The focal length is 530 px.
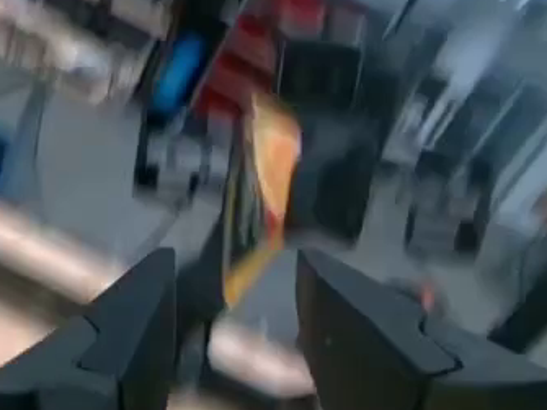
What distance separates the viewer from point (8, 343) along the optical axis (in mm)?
607

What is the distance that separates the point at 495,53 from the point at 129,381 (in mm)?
5039

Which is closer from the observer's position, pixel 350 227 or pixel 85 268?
pixel 350 227

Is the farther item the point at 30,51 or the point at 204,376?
the point at 30,51

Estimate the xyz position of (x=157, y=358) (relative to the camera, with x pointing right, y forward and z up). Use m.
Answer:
(-0.018, 0.081, -0.024)

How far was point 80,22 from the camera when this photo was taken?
13.677 feet

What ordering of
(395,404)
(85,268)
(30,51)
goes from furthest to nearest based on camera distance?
(30,51)
(85,268)
(395,404)

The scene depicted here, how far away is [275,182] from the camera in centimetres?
21.1

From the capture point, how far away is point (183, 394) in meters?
0.707

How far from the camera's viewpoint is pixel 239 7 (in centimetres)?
436.8

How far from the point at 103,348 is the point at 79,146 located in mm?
3518

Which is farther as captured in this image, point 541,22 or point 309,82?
point 541,22

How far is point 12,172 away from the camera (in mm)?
2171

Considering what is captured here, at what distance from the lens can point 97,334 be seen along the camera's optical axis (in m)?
0.067

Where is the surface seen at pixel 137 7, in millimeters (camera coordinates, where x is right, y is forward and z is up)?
(-1129, 4221, 1647)

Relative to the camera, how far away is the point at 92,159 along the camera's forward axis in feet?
10.706

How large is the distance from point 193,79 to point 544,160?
121.47 inches

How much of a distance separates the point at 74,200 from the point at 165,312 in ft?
9.347

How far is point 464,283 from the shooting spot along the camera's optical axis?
4.839 metres

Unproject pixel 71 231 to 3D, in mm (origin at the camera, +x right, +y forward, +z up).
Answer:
(-988, 2467, -129)

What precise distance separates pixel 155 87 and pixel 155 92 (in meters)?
0.042

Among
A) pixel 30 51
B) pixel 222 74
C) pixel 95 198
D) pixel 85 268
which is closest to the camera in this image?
pixel 85 268

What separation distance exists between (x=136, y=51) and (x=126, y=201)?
182.6 cm
